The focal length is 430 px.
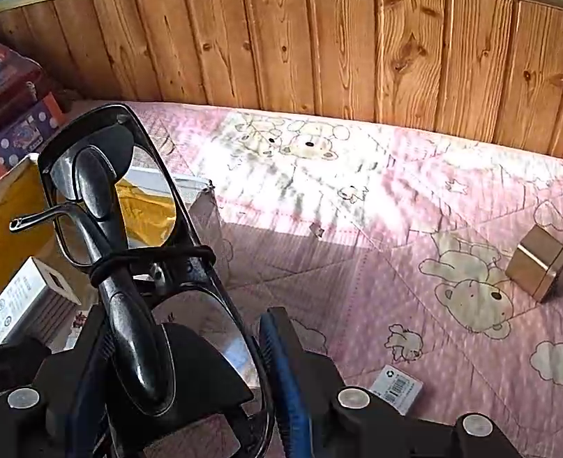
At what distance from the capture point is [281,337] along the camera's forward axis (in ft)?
0.33

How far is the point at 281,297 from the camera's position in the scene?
1.322ft

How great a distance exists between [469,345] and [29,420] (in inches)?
14.53

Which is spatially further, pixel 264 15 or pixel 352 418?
pixel 264 15

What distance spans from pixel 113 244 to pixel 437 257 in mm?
370

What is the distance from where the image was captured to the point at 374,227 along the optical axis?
0.46 metres

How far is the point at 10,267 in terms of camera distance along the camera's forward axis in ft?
1.29

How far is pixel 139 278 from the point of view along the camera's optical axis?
11.8cm

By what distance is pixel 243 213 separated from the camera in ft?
1.60

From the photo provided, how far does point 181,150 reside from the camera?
1.909 ft

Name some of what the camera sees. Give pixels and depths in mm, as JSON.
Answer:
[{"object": "pink bed quilt", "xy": [432, 180], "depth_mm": 508}]

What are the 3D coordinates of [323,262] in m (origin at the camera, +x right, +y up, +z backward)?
(0.043, -0.033, -0.431)

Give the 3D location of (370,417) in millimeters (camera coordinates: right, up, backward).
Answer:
(18, -35, -74)

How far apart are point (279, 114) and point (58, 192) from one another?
518mm

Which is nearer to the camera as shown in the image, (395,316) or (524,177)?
(395,316)

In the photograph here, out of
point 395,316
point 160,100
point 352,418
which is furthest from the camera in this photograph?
point 160,100

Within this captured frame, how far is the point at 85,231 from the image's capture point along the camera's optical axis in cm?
12.3

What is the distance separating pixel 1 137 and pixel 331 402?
665 millimetres
